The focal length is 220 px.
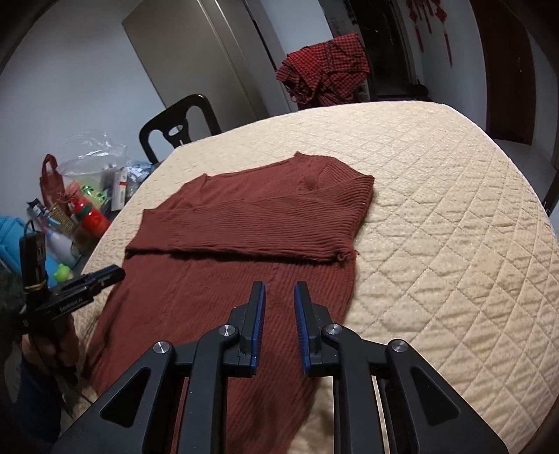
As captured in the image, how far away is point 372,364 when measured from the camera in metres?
0.06

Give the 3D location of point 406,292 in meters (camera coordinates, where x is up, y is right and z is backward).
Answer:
(-0.042, 0.087, -0.122)

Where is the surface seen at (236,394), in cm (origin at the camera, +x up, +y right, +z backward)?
(-10.6, -2.7, -10.8)

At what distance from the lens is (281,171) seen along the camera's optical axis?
272 millimetres

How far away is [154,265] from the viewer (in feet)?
0.75

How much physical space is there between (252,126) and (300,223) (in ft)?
1.35

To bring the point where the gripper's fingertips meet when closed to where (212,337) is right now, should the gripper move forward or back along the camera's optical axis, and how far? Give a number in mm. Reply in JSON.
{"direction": "back", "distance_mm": 58}

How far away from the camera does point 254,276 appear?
0.17 meters

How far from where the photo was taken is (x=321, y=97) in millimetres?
810

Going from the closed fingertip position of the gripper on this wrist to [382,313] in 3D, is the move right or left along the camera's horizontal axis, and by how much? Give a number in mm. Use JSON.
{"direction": "right", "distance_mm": 67}

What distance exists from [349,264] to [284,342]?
7.0cm

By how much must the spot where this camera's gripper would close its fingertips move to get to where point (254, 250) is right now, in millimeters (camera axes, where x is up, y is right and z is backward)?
(20, -21, -51)

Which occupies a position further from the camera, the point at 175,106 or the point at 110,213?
the point at 175,106

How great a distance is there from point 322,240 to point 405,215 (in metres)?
0.08

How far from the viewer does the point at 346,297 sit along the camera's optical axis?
0.13 m

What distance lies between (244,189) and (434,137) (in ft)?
0.95

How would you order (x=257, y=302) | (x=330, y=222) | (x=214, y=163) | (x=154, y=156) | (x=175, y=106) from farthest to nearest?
(x=154, y=156) > (x=175, y=106) > (x=214, y=163) > (x=330, y=222) > (x=257, y=302)

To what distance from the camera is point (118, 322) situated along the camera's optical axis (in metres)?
0.18

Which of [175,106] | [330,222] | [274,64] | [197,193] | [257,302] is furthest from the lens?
[274,64]

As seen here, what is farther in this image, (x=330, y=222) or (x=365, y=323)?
(x=330, y=222)

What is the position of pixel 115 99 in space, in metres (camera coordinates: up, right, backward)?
(0.702, -0.864, -0.725)

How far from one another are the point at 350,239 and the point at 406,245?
47 mm

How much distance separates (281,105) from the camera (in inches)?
43.30

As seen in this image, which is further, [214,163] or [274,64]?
[274,64]

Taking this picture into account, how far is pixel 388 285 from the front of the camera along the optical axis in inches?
5.20

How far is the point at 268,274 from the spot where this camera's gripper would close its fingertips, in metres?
0.04

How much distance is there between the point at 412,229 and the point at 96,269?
498 millimetres
